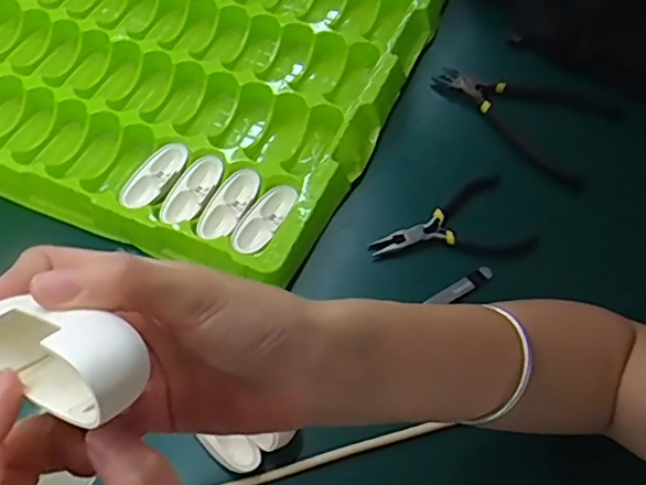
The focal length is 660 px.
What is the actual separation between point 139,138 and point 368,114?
179 millimetres

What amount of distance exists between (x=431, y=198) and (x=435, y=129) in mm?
80

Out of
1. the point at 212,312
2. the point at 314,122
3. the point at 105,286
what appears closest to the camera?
the point at 105,286

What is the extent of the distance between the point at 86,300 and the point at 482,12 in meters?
0.56

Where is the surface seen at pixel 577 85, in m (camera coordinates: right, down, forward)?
(0.214, -0.132, 0.553)

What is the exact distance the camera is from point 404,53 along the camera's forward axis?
0.54 metres

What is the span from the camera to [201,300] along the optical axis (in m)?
0.21

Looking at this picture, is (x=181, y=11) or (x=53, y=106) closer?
(x=53, y=106)

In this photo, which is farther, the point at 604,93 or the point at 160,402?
the point at 604,93

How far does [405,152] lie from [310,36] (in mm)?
152

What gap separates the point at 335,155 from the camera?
1.575 feet

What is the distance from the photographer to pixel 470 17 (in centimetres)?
65.7

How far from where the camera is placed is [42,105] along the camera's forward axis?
20.64 inches

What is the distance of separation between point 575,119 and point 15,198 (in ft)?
1.49

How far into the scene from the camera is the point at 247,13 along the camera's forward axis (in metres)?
0.57

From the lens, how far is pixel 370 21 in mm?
609

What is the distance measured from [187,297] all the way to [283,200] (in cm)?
27.8

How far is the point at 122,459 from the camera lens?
20.2 centimetres

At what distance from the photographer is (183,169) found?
49.6cm

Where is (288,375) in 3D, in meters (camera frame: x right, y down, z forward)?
(-0.013, 0.048, 0.237)

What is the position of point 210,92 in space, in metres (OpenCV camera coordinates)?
(-0.094, -0.125, 0.544)

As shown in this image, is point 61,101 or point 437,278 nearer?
point 437,278

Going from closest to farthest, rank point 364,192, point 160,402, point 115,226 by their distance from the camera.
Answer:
point 160,402 → point 115,226 → point 364,192
